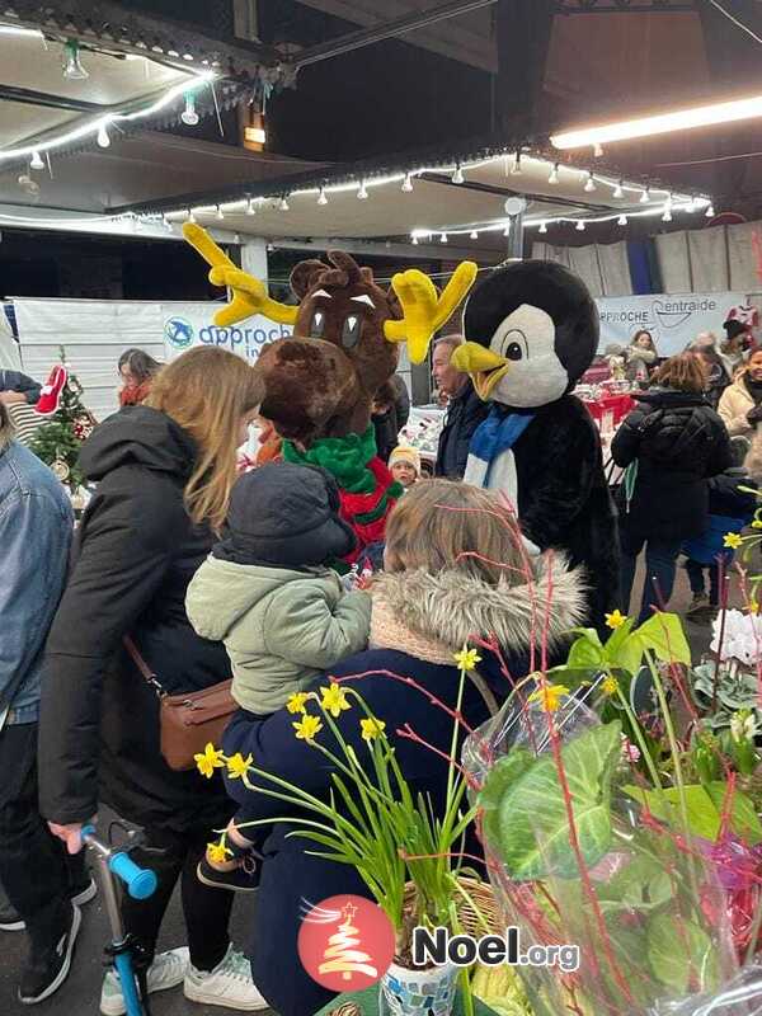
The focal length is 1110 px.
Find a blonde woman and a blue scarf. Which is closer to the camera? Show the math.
Blonde woman: at (100, 678), depth ≈ 240.3 cm
Blue scarf: at (498, 436), depth ≈ 333.1 cm
Depths: 240.3 < 333.1
Closer: blonde woman
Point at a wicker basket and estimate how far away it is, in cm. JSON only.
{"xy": [470, 911], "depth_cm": 172.2}
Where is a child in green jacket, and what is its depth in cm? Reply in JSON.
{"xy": [277, 603], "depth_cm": 223.1}
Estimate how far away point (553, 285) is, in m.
3.326
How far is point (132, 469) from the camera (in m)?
2.409
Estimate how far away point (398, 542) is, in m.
2.111
